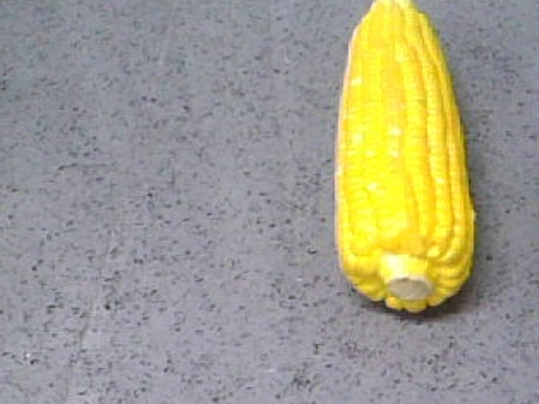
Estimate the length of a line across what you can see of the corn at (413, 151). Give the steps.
Actual size ≈ 4.8 cm
Opposite edges: (337, 151), (464, 151)
Size in the image = 464 − 337 = 127 px
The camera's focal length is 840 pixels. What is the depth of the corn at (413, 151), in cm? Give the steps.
Distance from the camera = focal length × actual size / size in the image = 840 × 4.8 / 127 = 31.7 cm
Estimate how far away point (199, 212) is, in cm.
36.1
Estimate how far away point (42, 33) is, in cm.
44.5
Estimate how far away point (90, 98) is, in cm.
41.0
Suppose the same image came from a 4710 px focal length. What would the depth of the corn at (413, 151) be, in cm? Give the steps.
Distance from the camera = focal length × actual size / size in the image = 4710 × 4.8 / 127 = 178.0 cm
